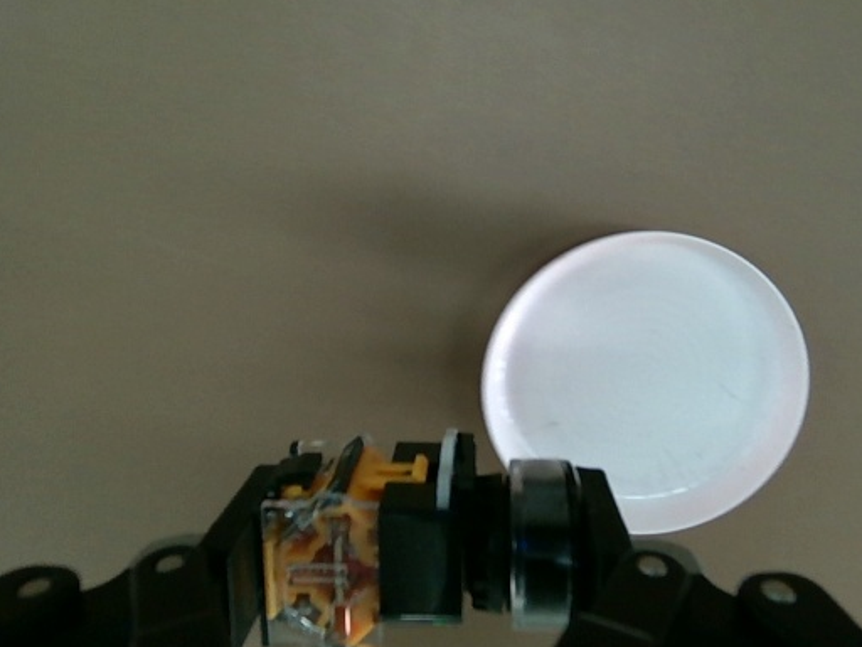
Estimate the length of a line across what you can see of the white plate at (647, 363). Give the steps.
Real span ≈ 18.5 cm
Edges: (513, 297), (788, 452)
Span in pixels = √((788 − 513)² + (452 − 297)²) = 316 px
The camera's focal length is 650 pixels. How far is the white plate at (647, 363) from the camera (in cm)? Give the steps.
Depth = focal length × real span ÷ span in pixels = 650 × 18.5 ÷ 316 = 38.1 cm
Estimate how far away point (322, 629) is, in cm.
13.0
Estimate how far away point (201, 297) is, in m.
0.386
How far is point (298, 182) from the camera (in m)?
0.370
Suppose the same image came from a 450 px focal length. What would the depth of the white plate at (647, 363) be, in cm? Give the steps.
Depth = focal length × real span ÷ span in pixels = 450 × 18.5 ÷ 316 = 26.3 cm
